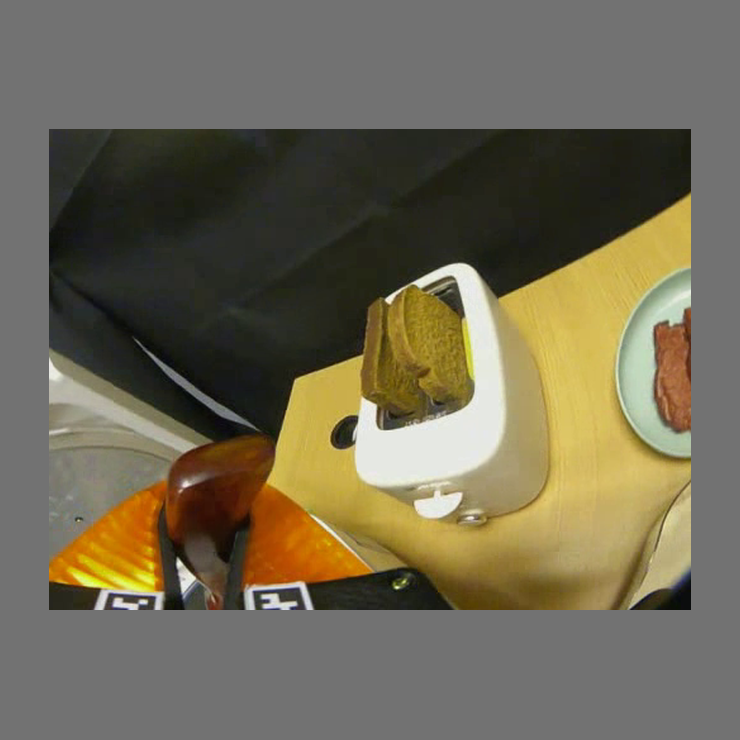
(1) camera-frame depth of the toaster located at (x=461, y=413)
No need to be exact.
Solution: I'd estimate 29cm.
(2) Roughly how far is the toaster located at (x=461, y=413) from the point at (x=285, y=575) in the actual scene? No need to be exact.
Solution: Straight line: 22cm.
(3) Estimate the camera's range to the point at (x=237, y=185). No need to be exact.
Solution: About 48cm from the camera.
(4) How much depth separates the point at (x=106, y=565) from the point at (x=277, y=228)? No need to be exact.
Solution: Just about 47cm.
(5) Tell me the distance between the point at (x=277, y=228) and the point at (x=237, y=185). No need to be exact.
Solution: My estimate is 9cm.
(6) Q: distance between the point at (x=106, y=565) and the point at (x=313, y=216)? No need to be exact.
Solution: I'd say 54cm.
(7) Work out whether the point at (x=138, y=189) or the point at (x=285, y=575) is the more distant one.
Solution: The farther one is the point at (x=138, y=189).
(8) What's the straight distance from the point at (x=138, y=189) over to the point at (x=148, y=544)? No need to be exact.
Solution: Approximately 60cm.
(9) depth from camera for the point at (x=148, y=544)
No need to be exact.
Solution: It's about 9cm away.
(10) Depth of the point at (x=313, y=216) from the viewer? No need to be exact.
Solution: Estimated at 52cm.
